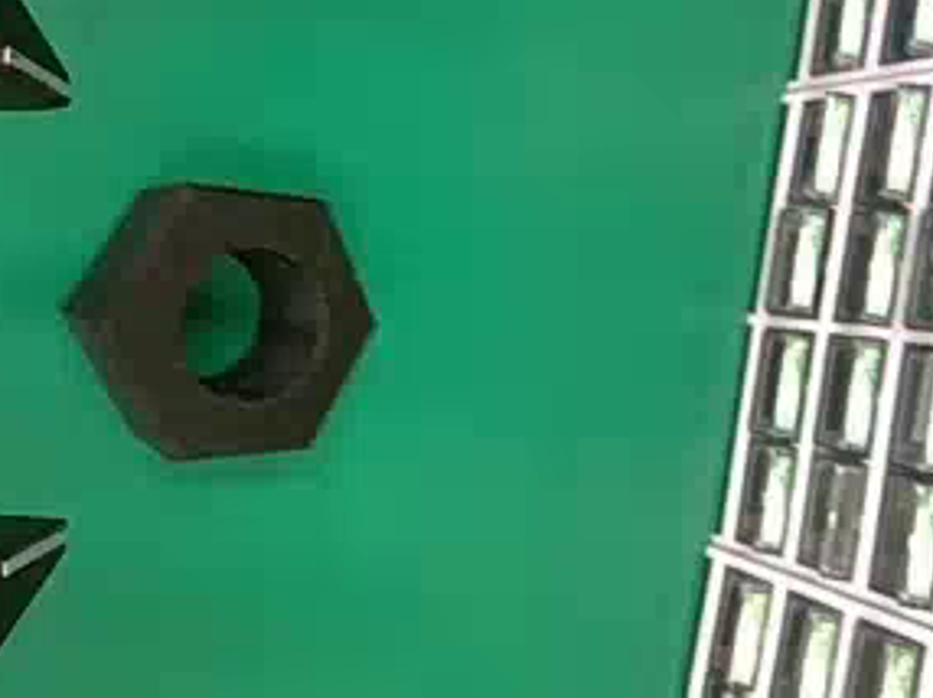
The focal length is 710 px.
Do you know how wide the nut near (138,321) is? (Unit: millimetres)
Roughly 98 millimetres.
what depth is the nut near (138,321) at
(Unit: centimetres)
Roughly 20.5 centimetres.
